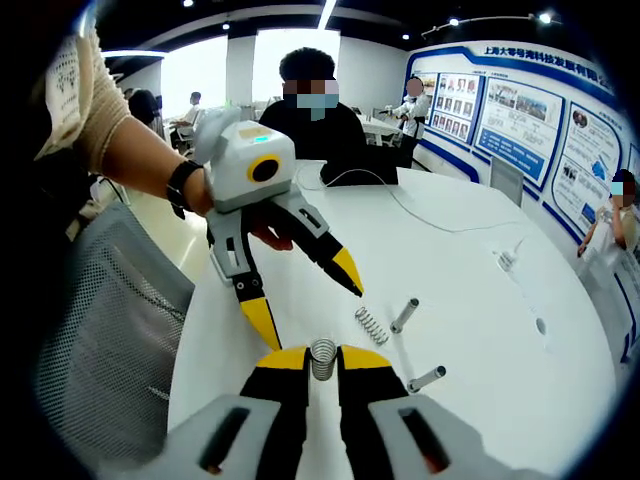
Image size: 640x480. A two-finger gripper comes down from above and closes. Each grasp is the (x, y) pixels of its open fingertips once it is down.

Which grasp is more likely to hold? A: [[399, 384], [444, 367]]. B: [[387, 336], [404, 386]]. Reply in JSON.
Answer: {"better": "A", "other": "misses"}

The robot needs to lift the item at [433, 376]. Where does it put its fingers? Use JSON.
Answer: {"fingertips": [[417, 366], [431, 393]]}

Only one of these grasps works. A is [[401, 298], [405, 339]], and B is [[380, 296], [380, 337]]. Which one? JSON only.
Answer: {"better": "A", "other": "misses"}

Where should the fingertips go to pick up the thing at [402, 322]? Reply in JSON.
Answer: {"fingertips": [[402, 303], [406, 333]]}

